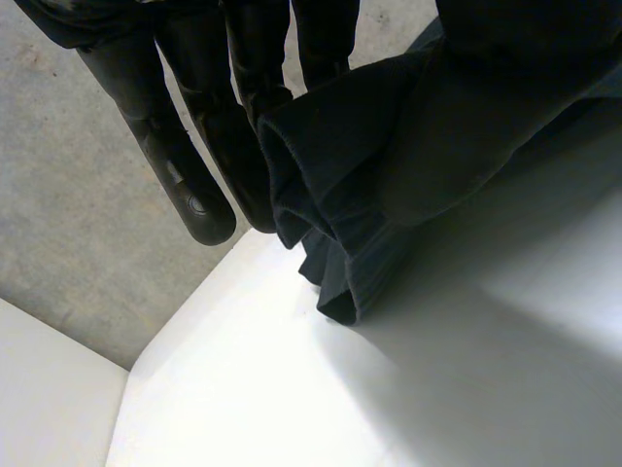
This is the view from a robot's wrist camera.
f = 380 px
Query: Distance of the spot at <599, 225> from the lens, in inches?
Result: 7.4 in
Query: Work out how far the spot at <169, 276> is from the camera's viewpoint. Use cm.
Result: 67.0 cm
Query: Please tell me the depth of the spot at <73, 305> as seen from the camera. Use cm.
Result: 63.3 cm
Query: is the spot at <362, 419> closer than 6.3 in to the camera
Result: No
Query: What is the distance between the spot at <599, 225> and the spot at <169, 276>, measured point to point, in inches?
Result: 24.7 in
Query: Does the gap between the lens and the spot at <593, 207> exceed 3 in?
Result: Yes
